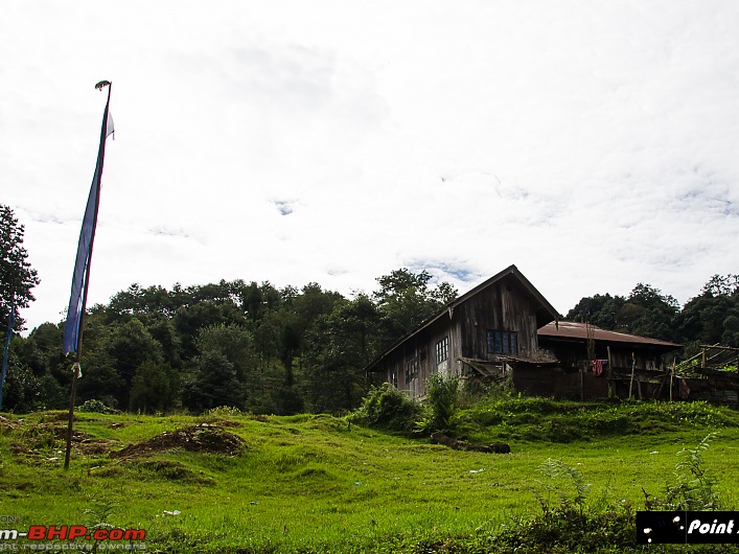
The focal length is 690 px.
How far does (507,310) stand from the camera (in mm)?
33734

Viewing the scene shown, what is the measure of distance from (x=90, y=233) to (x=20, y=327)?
33.9 m

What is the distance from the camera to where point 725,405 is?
91.5ft

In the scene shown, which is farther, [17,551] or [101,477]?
[101,477]

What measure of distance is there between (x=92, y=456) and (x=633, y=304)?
62.0 meters

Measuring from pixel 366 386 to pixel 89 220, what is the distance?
36.4 meters

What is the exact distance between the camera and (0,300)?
45.4 meters

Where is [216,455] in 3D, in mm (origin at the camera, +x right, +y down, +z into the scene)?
(-3756, 4389, 16881)

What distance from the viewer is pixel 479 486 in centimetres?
1411

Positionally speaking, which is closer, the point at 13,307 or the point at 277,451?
the point at 277,451

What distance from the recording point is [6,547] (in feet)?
30.8

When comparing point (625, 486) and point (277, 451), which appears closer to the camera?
point (625, 486)

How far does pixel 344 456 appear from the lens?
58.3 ft

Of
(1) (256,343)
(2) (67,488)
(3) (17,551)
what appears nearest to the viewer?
(3) (17,551)

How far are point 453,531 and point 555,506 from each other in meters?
1.96

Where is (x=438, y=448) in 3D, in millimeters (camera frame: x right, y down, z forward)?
(2069, 5160, 20582)

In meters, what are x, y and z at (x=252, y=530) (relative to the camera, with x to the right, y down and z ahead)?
(-1.81, 3.93, 10.62)

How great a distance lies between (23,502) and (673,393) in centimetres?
2510

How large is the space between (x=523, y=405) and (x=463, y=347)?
727 centimetres

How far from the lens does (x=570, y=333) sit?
3684 centimetres

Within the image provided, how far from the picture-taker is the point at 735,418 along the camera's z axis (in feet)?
81.6

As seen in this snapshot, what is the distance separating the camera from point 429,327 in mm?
37069

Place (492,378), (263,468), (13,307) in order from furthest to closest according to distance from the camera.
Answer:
(13,307) > (492,378) > (263,468)
